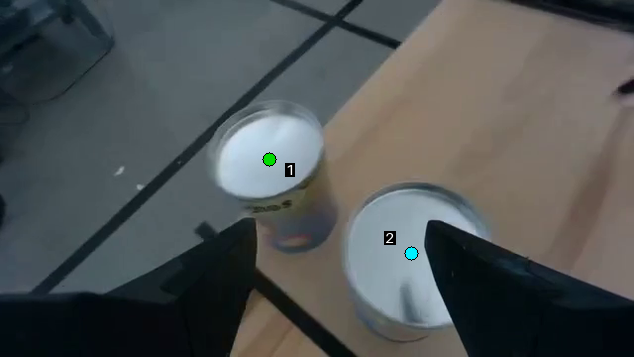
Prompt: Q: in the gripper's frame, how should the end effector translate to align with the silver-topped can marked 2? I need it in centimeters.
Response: right 3.1, down 2.4

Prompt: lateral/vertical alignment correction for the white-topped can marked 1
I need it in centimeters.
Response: left 3.8, up 0.6

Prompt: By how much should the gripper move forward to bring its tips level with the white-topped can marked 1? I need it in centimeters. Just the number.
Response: 7.7

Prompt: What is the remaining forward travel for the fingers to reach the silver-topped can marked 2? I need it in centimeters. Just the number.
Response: 2.7

